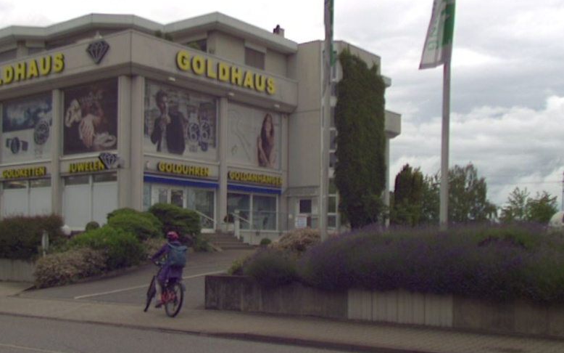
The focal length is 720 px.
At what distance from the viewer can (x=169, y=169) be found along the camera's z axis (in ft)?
113

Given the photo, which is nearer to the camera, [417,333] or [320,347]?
[320,347]

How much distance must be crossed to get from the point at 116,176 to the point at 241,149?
28.2 feet

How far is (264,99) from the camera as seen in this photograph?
132ft

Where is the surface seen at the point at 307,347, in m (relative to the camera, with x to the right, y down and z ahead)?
(0.38, 2.56, 11.11)

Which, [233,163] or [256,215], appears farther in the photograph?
[256,215]

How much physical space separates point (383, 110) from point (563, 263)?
3554 centimetres

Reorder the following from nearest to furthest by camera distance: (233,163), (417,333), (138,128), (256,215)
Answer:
1. (417,333)
2. (138,128)
3. (233,163)
4. (256,215)

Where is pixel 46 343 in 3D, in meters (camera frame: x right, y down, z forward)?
(-3.70, 2.53, 10.91)

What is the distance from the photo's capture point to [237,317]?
1415 cm

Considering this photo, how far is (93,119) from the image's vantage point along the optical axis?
1347 inches

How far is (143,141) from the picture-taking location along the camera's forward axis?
33042 mm

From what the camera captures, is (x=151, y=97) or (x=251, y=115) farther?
(x=251, y=115)

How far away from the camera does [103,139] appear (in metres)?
33.7

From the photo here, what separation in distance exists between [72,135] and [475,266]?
27.1 m

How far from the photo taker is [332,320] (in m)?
13.3

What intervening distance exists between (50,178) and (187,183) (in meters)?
7.03

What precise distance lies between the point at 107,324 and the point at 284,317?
3.45 metres

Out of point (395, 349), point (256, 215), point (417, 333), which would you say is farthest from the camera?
point (256, 215)

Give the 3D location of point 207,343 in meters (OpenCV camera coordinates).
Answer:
(-1.19, 2.58, 11.31)

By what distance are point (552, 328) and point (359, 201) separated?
32.0 meters

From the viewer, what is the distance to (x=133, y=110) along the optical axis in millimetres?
32868

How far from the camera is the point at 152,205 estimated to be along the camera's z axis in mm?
33782
